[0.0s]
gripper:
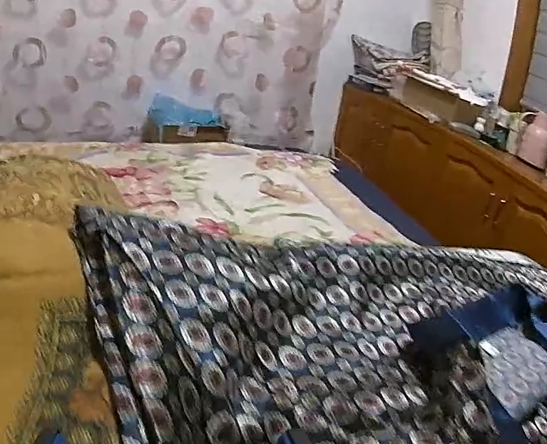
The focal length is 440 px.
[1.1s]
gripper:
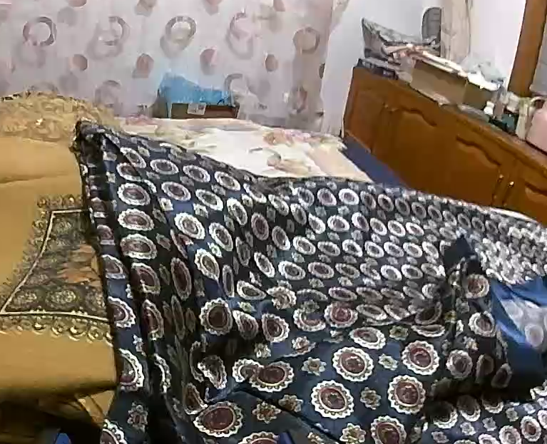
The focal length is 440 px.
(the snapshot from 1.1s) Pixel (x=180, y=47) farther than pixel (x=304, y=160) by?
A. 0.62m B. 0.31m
A
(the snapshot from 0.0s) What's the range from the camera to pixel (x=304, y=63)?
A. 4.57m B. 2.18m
B
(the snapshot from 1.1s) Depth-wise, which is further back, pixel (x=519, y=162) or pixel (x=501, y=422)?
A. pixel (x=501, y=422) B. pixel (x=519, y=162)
B
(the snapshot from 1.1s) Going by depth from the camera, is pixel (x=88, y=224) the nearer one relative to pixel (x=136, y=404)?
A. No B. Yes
A
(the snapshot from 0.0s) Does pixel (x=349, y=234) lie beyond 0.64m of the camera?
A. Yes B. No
A
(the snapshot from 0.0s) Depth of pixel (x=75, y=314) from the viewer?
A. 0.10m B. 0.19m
B
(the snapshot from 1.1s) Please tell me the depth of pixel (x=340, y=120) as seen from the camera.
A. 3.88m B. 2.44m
B
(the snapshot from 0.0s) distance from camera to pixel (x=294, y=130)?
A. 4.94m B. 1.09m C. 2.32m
C
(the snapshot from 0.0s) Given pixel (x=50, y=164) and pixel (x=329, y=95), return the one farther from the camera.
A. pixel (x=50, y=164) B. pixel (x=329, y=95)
B
